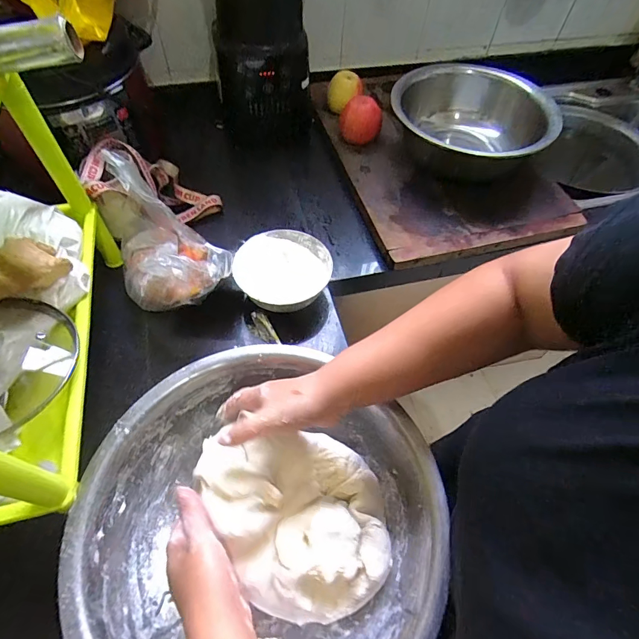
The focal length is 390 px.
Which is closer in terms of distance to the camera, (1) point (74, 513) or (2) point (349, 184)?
(1) point (74, 513)

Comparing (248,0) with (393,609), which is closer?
(393,609)

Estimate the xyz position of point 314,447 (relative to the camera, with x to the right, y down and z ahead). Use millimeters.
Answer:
(-6, 142, 429)

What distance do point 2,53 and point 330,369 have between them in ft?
1.369

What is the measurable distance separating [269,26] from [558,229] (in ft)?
2.023

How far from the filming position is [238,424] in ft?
1.160

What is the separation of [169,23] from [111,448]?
0.928 m

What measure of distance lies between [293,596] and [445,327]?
0.282 m

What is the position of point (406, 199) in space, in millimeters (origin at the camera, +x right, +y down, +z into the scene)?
(166, -230, 742)

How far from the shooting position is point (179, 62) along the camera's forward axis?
94.6 cm

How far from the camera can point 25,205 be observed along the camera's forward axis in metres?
0.493

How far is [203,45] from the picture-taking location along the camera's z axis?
2.919 feet

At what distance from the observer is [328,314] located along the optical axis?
610mm

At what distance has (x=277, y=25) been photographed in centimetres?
67.4

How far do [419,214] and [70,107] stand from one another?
1.931 ft

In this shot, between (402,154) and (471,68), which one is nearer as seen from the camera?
(402,154)

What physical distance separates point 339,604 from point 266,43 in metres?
0.833

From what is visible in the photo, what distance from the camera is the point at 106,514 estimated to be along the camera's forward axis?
0.375 metres

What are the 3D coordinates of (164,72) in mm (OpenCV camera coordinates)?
(-347, -554, 872)

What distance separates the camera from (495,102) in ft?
2.592

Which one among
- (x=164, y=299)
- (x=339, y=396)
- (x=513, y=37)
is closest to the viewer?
(x=339, y=396)

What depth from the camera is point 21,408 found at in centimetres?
42.7

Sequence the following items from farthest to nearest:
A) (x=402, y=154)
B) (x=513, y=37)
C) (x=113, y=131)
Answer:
(x=513, y=37), (x=402, y=154), (x=113, y=131)
